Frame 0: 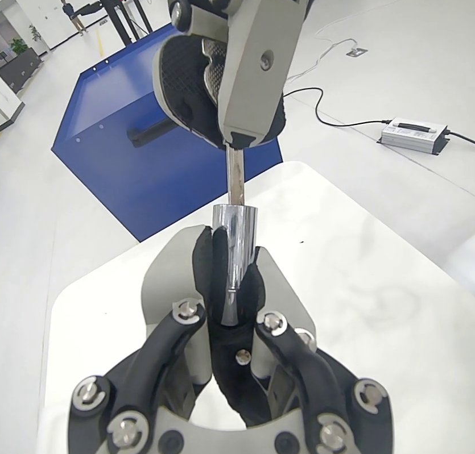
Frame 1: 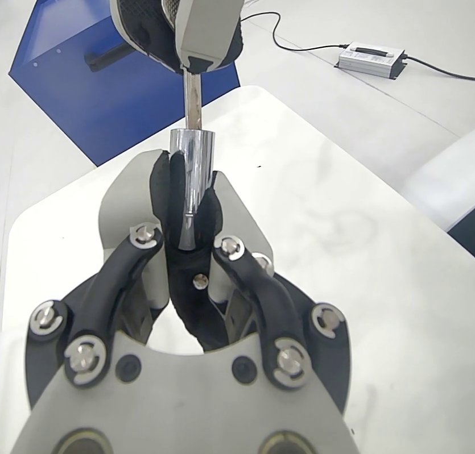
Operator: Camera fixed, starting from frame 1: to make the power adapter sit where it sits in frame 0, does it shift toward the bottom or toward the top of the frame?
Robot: toward the bottom
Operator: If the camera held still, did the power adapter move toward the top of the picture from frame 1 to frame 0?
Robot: no
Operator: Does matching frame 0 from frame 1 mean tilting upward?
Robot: yes
